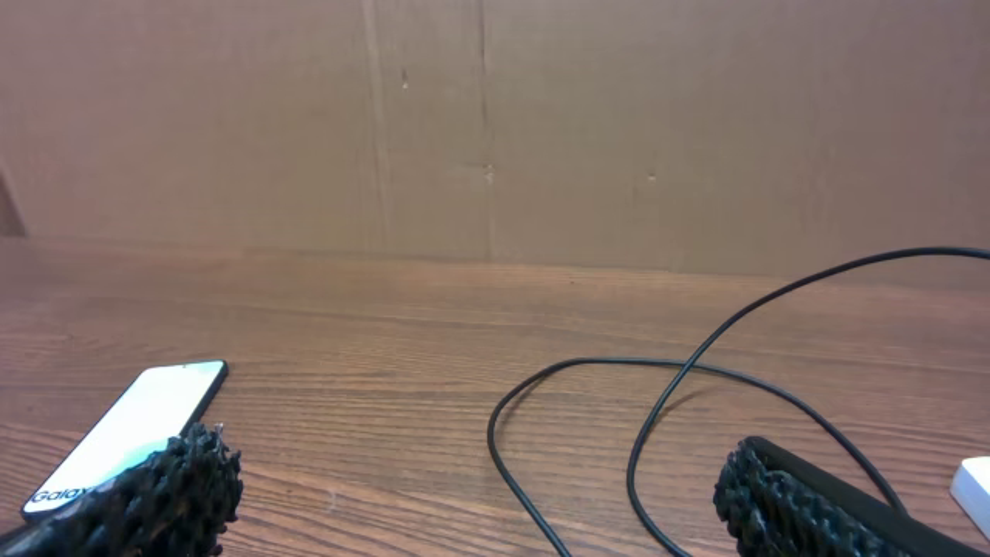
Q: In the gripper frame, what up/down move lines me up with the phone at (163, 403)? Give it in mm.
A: down: 190
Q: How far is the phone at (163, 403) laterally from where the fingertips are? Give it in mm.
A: left: 267
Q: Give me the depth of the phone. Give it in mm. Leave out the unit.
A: 404
